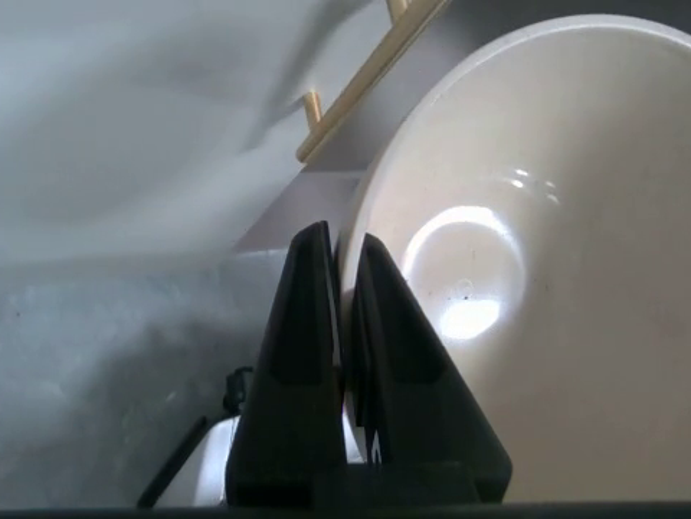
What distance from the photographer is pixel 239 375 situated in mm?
607

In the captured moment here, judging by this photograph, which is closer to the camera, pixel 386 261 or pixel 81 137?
pixel 386 261

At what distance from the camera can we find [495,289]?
0.173 meters

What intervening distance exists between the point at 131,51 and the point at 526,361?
8.13 inches

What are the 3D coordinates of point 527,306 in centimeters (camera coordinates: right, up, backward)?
(6.5, -1.7, -17.5)

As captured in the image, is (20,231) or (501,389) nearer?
(501,389)

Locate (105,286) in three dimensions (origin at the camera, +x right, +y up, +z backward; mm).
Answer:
(-384, -43, -717)

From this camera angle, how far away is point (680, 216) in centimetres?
15.9

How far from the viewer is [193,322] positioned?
0.772 metres

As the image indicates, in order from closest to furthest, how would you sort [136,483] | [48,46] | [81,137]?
[48,46], [81,137], [136,483]

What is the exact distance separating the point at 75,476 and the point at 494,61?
780mm

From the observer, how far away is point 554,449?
0.510ft

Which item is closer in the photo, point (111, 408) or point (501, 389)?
point (501, 389)

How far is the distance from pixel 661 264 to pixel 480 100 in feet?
0.288

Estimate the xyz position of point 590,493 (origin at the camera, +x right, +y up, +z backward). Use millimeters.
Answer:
(73, -70, -145)

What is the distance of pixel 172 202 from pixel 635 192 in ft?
1.117

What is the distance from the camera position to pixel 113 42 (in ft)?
0.633

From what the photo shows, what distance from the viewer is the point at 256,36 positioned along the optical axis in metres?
0.215

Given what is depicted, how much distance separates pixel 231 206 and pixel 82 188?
0.484 feet

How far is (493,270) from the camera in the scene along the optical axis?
172 mm

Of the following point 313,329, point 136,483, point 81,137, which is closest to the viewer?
point 313,329

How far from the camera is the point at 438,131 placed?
133 mm

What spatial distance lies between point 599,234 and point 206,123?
217 millimetres
